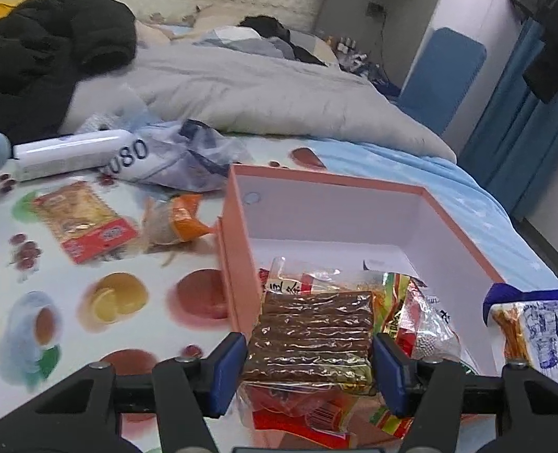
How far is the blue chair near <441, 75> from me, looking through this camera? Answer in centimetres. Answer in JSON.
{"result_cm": 172.3}
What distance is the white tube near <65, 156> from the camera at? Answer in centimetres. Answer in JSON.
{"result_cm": 56.3}
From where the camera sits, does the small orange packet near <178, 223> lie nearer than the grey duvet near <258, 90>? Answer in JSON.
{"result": true}
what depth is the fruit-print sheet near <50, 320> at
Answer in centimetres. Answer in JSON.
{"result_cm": 37.5}
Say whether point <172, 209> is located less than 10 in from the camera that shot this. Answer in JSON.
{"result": false}
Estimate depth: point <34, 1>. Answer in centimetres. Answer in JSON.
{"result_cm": 69.8}
